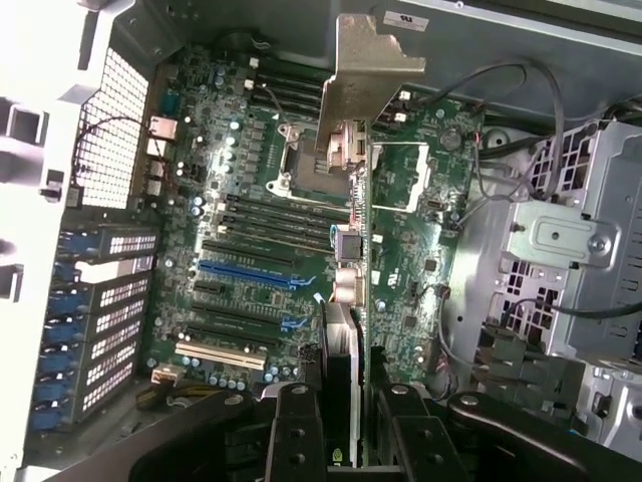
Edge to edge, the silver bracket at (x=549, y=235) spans five centimetres.
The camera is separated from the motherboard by thirty-eight centimetres.
